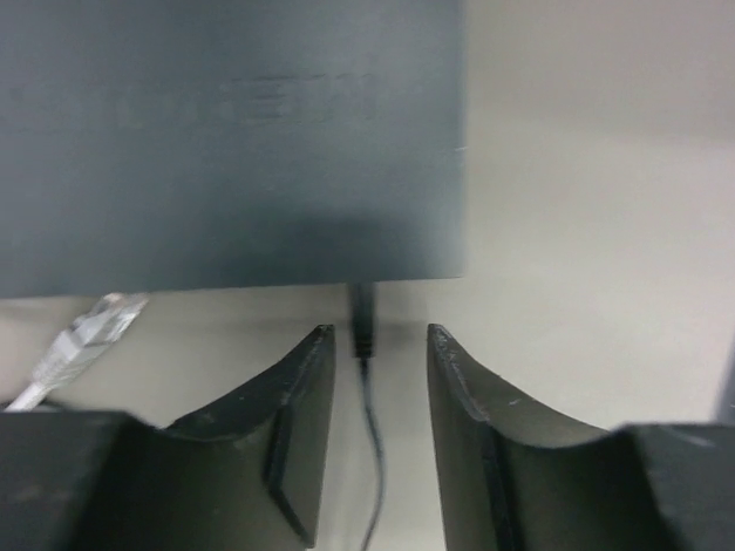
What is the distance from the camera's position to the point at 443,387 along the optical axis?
0.345 feet

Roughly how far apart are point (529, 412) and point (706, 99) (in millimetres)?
131

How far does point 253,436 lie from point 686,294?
0.524ft

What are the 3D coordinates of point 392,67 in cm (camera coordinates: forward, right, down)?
(12.4, 0.7, -5.7)

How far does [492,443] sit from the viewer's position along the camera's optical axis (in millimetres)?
60

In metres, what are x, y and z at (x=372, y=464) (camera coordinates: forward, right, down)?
(0.168, 0.002, 0.070)

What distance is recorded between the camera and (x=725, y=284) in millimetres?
157

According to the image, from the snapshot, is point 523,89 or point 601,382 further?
point 601,382

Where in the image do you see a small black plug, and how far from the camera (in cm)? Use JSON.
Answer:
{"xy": [363, 328], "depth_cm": 15.5}

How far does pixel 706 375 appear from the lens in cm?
16.4

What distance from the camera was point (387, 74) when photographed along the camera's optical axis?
0.12 meters

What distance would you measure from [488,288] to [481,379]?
0.207 feet

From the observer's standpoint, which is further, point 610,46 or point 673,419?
point 673,419

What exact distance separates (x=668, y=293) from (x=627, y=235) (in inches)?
1.07

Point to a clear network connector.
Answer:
(92, 335)

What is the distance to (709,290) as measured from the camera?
6.19 inches

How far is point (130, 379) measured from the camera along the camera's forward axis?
158 mm

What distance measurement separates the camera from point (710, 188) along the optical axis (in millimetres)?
150

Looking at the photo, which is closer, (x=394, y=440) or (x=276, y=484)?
(x=276, y=484)
